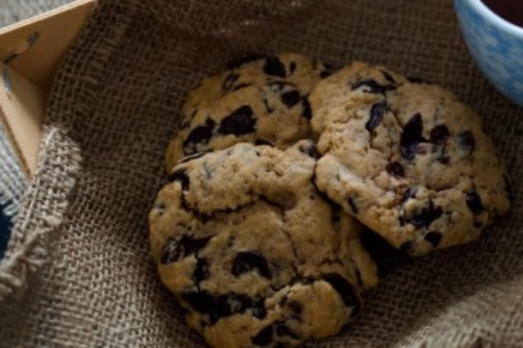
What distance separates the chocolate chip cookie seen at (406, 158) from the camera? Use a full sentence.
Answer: Along the camera's viewing axis, the chocolate chip cookie seen at (406, 158) is 0.629 m out.
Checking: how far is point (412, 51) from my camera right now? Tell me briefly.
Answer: Along the camera's viewing axis, point (412, 51) is 0.692 m out.
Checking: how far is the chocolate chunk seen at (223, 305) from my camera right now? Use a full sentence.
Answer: The image puts the chocolate chunk seen at (223, 305) at a depth of 0.618 m.
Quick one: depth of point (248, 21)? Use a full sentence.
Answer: The estimated depth of point (248, 21) from the camera is 0.680 m.
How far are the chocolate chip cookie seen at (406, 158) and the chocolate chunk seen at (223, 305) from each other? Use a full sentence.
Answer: Measured point to point, the chocolate chip cookie seen at (406, 158) and the chocolate chunk seen at (223, 305) are 0.088 m apart.
